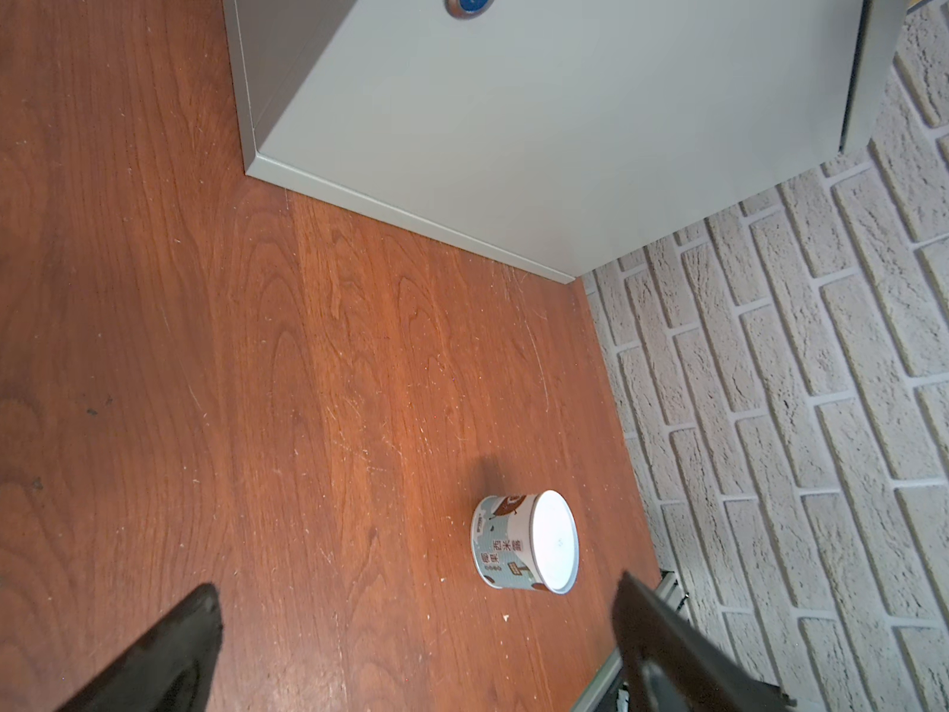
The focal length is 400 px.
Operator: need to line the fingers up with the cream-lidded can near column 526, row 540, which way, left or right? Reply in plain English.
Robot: My answer: right.
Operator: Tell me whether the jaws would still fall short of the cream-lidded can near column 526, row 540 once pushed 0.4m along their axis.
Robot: No
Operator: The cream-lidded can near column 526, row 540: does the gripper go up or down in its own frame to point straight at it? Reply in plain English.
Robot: Move the gripper down.
